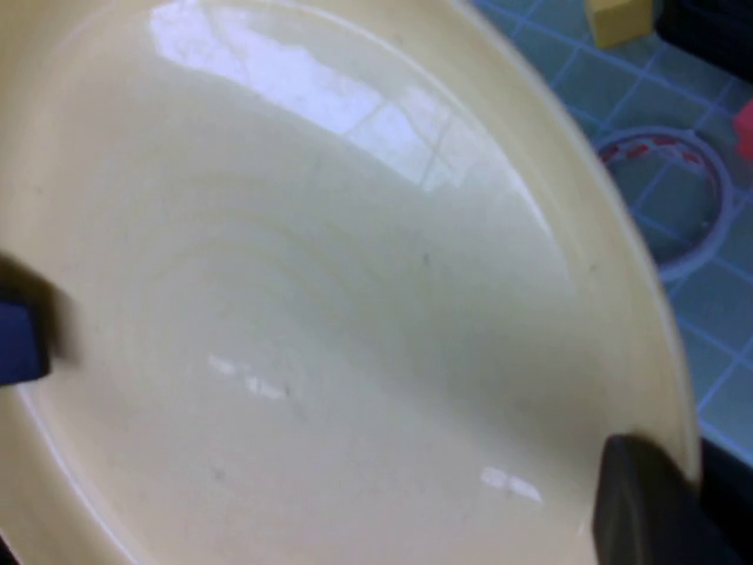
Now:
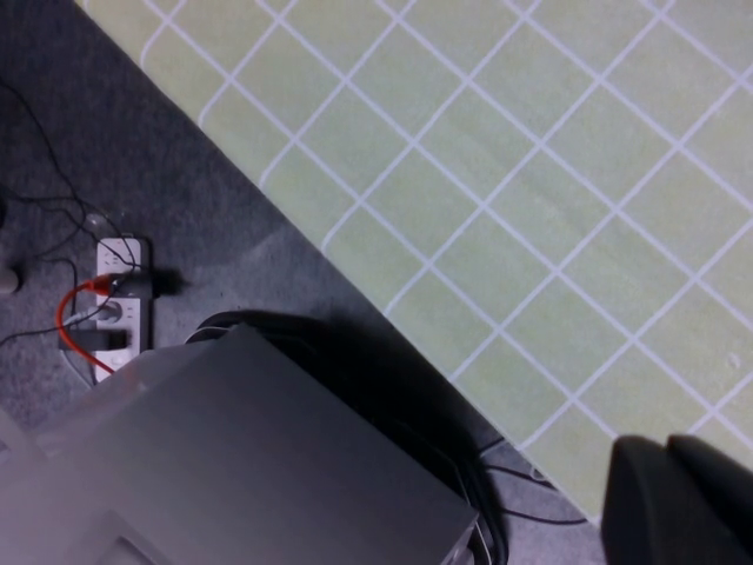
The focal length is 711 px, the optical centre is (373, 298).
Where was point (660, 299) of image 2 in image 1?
out of view
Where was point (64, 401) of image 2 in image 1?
out of view
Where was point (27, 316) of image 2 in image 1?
out of view
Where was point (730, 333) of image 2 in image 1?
out of view
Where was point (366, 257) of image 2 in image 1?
out of view
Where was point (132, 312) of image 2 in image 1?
out of view
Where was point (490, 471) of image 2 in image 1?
out of view
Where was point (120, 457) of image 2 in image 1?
out of view
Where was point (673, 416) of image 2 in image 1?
out of view
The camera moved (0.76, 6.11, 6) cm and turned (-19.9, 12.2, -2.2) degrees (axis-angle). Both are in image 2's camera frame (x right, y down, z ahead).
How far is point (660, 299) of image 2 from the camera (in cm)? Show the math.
Match in image 1: out of view, so can't triangulate
Estimated depth ≈ 34.8 cm
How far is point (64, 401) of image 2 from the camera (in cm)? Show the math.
Match in image 1: out of view, so can't triangulate
Estimated depth ≈ 119.1 cm
